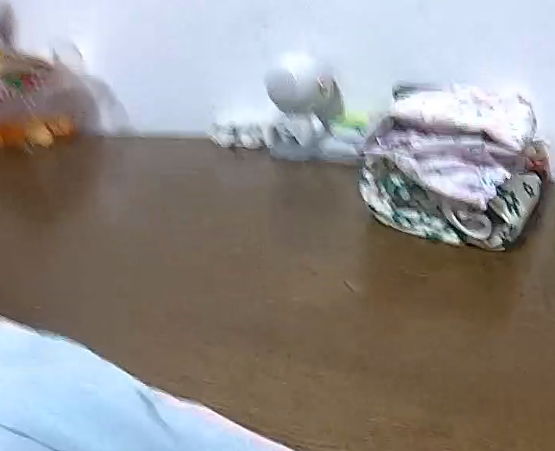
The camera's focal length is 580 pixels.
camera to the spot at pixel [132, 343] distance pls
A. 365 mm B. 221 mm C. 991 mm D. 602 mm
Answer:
A. 365 mm
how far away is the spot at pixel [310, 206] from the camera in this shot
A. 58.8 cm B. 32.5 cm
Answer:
A. 58.8 cm
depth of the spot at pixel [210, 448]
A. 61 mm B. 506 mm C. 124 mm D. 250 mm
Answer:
D. 250 mm
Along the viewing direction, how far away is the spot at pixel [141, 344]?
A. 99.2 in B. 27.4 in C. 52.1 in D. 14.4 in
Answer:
D. 14.4 in
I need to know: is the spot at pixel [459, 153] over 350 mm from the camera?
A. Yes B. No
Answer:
A. Yes
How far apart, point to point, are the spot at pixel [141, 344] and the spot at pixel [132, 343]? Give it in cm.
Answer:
0.6 cm.
